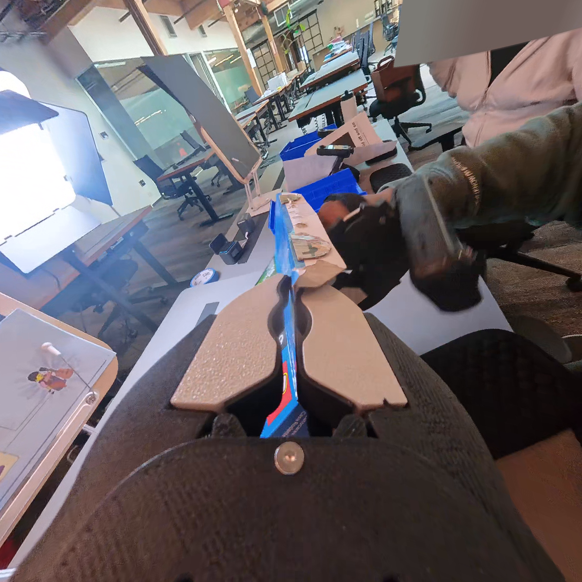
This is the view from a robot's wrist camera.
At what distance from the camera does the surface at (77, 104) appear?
roughly 444 cm
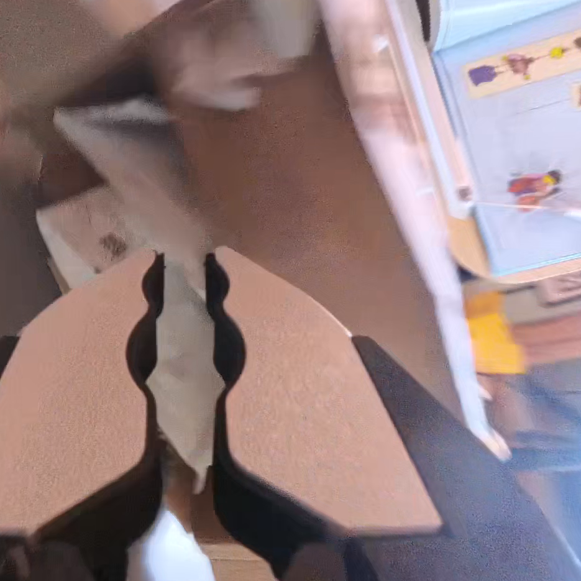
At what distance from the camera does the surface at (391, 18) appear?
roughly 44 cm
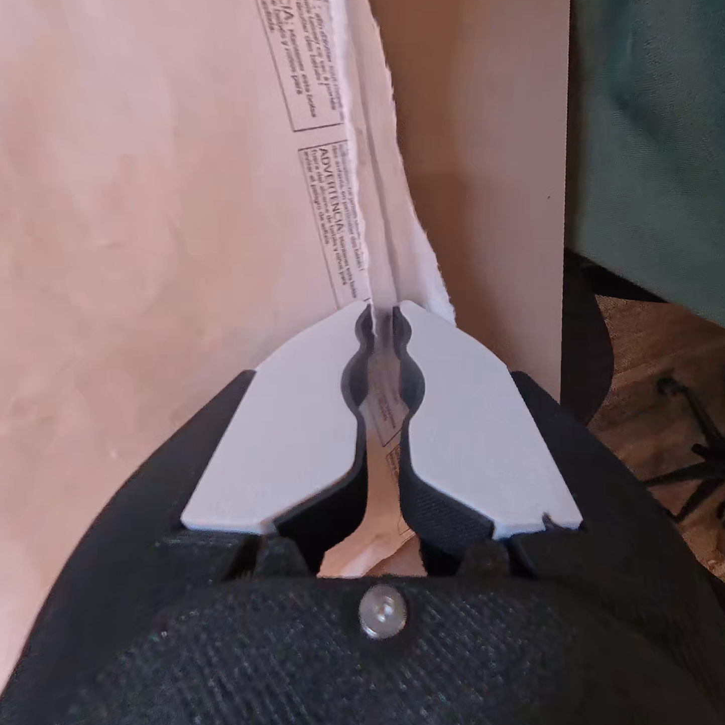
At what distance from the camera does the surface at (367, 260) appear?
roughly 13 cm
